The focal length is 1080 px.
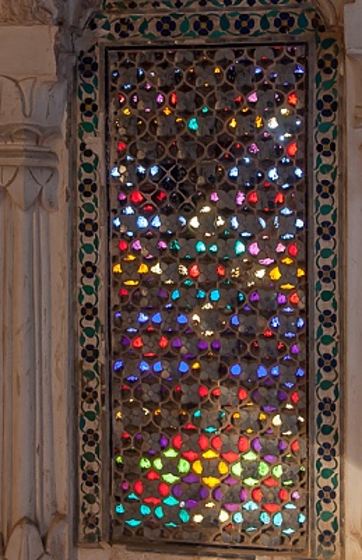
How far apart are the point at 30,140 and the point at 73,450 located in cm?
105

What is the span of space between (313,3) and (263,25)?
0.18 metres

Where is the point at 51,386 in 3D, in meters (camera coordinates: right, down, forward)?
(-0.43, 0.35, 3.62)

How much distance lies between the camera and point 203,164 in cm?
350

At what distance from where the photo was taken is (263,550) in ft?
11.8

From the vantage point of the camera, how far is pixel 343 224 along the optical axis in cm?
345

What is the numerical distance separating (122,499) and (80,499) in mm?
142

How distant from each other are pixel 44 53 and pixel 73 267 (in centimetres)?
72

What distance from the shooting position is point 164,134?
3.52 m

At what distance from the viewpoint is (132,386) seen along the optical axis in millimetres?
3635

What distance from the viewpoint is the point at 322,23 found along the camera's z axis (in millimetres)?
3382

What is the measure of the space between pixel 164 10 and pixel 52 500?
1.66 metres

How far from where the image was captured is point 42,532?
3624 millimetres

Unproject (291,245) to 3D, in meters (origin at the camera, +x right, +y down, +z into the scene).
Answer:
(0.36, -0.11, 3.48)

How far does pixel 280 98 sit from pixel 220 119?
21 cm

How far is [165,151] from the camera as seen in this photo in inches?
139

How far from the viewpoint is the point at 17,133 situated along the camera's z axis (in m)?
3.43

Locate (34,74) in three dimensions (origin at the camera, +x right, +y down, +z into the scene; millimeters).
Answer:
(-467, -652, 3400)
